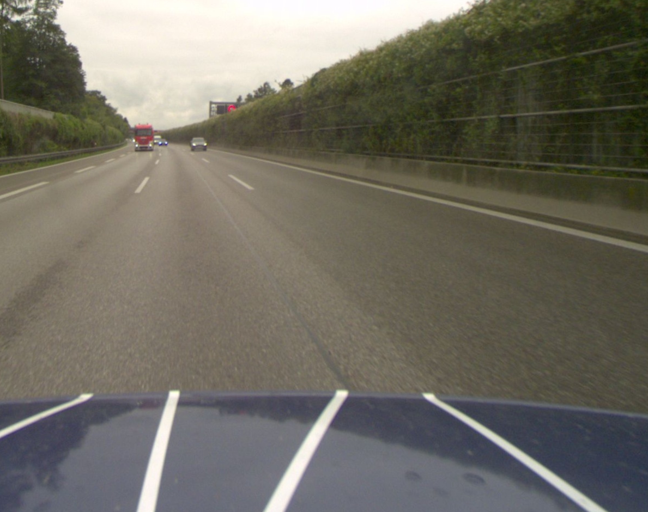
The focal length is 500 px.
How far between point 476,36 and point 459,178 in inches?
128

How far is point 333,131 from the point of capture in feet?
77.4

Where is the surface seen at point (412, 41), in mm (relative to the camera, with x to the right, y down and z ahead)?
(2604, -6447, 15346)

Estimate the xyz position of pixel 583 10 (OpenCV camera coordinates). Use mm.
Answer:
(4390, -4350, 9619)

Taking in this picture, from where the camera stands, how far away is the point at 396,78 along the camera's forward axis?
52.1 feet

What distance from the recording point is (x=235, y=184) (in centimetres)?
1707

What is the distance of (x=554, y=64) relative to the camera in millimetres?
10648

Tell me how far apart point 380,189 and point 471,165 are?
278cm

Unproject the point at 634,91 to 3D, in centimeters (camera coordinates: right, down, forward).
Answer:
(476, -274, 933)

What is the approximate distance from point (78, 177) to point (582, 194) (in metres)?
18.5

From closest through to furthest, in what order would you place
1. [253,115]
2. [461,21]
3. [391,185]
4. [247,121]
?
[461,21], [391,185], [253,115], [247,121]

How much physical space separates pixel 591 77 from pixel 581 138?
1114mm

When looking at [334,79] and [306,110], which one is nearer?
[334,79]

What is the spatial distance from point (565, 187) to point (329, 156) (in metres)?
13.1

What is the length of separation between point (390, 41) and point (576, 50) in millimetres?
8932

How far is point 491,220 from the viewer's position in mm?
10435

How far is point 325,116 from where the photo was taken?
2428 centimetres

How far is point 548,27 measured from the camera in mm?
9781

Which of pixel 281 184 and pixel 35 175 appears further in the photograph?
pixel 35 175

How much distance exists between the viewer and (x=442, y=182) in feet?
43.9

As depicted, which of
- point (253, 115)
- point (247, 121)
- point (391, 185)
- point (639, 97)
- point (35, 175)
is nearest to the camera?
point (639, 97)

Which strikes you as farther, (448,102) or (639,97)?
(448,102)

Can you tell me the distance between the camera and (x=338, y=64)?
880 inches
